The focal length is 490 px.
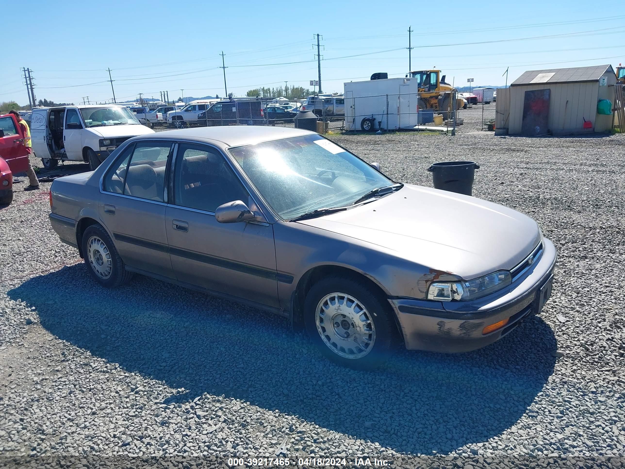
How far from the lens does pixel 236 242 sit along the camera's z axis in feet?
12.8

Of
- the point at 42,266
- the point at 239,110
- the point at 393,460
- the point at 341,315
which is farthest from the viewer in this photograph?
the point at 239,110

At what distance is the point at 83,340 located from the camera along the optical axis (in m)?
4.28

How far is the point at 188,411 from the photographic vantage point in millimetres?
3242

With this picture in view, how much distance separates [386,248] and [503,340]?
55.6 inches

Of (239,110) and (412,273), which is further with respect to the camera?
(239,110)

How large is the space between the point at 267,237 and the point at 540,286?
200 cm

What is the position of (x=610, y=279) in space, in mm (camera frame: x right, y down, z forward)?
(2960, 450, 4895)

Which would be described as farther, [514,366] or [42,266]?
[42,266]

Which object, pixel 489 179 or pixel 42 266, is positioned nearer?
pixel 42 266

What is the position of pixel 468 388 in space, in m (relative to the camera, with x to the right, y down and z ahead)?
(1.05, 1.04, 3.34)

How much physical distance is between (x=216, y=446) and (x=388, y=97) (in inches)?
946

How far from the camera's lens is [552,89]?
19766mm

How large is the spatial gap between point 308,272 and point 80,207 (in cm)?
305

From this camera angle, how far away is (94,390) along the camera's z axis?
355 cm

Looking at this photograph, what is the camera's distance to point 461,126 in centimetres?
2634

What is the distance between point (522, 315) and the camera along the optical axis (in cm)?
339

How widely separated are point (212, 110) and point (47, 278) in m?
25.5

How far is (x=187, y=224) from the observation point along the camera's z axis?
4230mm

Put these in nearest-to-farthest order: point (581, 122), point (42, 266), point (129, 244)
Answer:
point (129, 244)
point (42, 266)
point (581, 122)

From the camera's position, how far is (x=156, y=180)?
15.2 ft

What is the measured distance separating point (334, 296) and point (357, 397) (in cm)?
70

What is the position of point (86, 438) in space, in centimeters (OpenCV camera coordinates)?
(-141, 127, 306)
